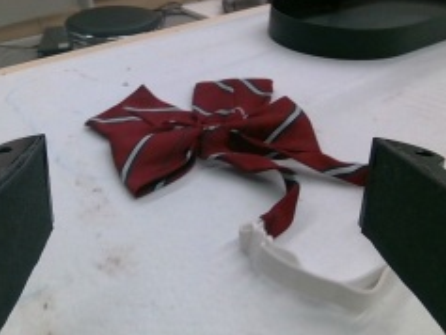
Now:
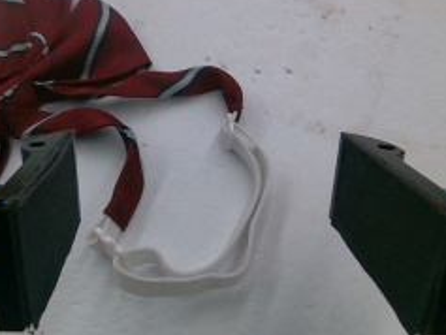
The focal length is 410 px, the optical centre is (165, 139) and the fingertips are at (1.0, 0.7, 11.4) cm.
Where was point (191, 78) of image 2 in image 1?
[353, 169]
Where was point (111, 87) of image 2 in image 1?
[288, 153]
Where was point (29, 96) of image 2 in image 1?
[224, 136]
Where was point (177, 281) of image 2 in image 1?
[312, 276]
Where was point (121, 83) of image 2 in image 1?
[296, 154]
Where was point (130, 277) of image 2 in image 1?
[273, 257]
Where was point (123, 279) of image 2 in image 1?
[264, 258]
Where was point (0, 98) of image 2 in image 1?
[204, 129]
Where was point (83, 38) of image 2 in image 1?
[275, 118]
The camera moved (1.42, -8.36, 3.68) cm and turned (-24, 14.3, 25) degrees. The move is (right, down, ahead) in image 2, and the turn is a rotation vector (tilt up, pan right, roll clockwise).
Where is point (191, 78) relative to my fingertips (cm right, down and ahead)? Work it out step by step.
Same point in image 1: (353, 169)
Lens distortion: small
Without the rotation = (353, 169) rotated by (24, -14.3, -25) degrees = (210, -64)
Disparity in y = -64 − 78 = -142 px
Pixels from centre = -64 − 139 = -203 px
Depth = (focal length × move down − pixels from centre × move ahead) ÷ disparity = (410 × (-8.36) − (-203) × 3.68) ÷ (-142) = (-3427.6 − (-747.04)) ÷ (-142) = -2680.56 ÷ (-142) = 18.9 cm
Right of the camera = (x − centre x) × depth ÷ focal length = (191 − 165) × 18.9 ÷ 410 = 1.2 cm
Down from the camera = (y − centre y) × depth ÷ focal length = (78 − 139) × 18.9 ÷ 410 = -2.8 cm
Offset = (right, down, depth) − fingertips = (1.2, -2.8, 18.9) − (1.0, 0.7, 11.4) = (0.2, -3.5, 7.5) cm
Between the fingers? no
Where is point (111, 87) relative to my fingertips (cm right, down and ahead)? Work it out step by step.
Same point in image 1: (288, 153)
Lens distortion: small
Without the rotation = (288, 153) rotated by (24, -14.3, -25) degrees = (146, -55)
Disparity in y = -55 − 87 = -142 px
Pixels from centre = -55 − 139 = -194 px
Depth = (focal length × move down − pixels from centre × move ahead) ÷ disparity = (410 × (-8.36) − (-194) × 3.68) ÷ (-142) = (-3427.6 − (-713.92)) ÷ (-142) = -2713.68 ÷ (-142) = 19.1 cm
Right of the camera = (x − centre x) × depth ÷ focal length = (111 − 165) × 19.1 ÷ 410 = -2.5 cm
Down from the camera = (y − centre y) × depth ÷ focal length = (87 − 139) × 19.1 ÷ 410 = -2.4 cm
Offset = (right, down, depth) − fingertips = (-2.5, -2.4, 19.1) − (1.0, 0.7, 11.4) = (-3.5, -3.1, 7.7) cm
Between the fingers? no
